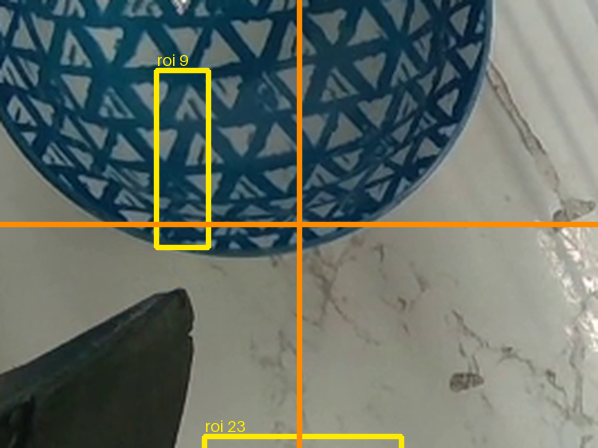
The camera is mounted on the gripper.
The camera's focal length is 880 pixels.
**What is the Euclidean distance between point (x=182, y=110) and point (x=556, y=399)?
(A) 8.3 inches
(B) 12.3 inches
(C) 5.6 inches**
(C)

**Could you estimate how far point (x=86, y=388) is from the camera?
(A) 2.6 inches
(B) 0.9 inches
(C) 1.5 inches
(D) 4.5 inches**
(D)

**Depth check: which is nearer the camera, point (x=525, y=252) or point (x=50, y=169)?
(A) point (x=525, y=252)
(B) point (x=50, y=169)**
(B)

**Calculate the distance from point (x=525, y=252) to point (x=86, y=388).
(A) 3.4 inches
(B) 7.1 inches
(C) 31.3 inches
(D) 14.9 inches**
(B)

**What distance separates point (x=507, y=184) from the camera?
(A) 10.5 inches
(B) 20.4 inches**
(A)

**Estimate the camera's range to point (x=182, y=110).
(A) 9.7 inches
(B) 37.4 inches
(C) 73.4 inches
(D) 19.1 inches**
(A)

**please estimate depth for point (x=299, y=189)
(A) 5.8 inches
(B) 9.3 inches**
(B)

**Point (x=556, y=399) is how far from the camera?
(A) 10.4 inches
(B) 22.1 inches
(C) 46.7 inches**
(A)

